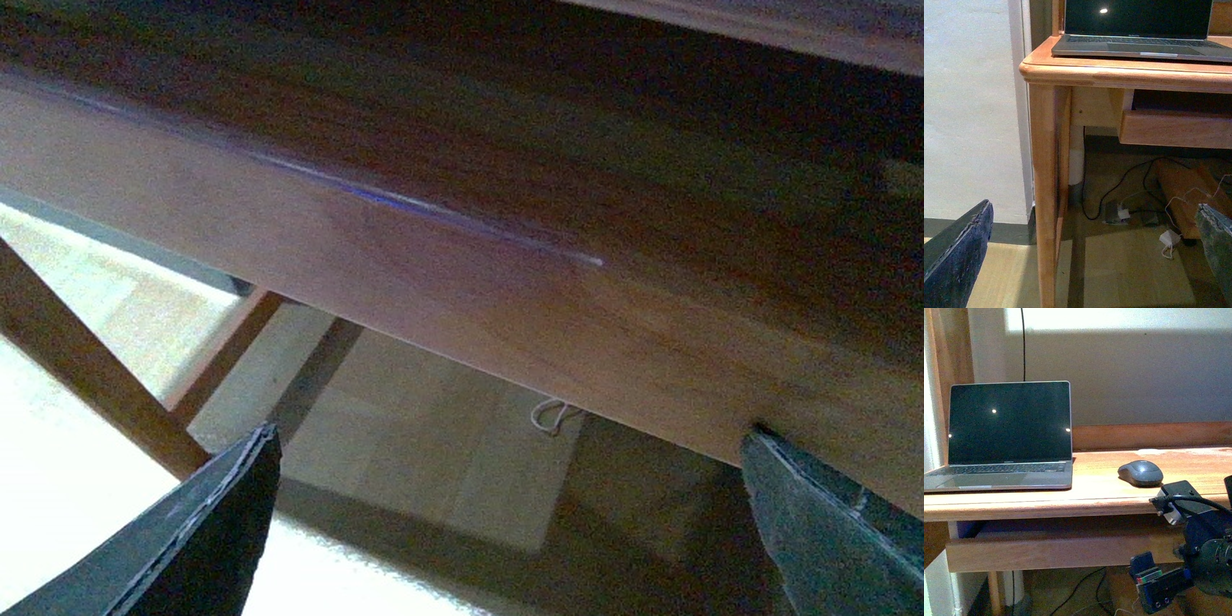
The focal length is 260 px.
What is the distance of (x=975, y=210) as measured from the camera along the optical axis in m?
0.09

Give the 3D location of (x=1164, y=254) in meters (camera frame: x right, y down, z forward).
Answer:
(0.319, 0.371, 0.945)

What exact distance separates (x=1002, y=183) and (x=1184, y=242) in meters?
0.72

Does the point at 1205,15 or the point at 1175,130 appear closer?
the point at 1175,130

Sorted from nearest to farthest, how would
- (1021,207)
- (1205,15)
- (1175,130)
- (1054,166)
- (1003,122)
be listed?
1. (1175,130)
2. (1054,166)
3. (1205,15)
4. (1003,122)
5. (1021,207)

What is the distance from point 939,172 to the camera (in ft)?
2.59

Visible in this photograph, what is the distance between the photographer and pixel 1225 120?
0.35 meters

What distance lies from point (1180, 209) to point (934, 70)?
0.97m

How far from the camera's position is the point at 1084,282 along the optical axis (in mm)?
839

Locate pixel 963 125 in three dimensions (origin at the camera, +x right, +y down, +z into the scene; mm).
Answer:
(-320, -80, 705)

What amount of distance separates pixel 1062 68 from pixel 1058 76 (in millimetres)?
11

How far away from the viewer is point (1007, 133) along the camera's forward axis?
0.72 metres

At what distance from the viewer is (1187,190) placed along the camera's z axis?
1.10m

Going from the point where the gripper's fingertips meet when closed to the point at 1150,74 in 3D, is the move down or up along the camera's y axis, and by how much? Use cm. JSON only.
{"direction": "up", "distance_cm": 12.2}

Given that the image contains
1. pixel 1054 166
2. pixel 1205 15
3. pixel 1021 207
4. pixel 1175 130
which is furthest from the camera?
pixel 1021 207

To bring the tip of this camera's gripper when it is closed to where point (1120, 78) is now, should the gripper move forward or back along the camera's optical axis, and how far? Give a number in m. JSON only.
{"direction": "forward", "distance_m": 0.221}

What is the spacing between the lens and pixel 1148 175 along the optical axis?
136.8 cm

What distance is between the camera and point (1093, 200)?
46.77 inches

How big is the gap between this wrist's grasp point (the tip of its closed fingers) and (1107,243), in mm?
940

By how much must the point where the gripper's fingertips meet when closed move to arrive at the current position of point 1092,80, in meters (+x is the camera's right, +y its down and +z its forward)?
(0.012, -0.116, 0.221)

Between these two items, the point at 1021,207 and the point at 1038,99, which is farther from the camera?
the point at 1021,207

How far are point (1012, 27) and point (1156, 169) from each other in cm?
99.1

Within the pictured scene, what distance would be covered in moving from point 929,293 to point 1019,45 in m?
0.64

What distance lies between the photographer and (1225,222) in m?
0.09

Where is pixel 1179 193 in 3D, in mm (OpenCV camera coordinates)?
(430, 167, 1091)

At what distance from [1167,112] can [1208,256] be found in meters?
0.29

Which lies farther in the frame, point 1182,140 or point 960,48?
point 960,48
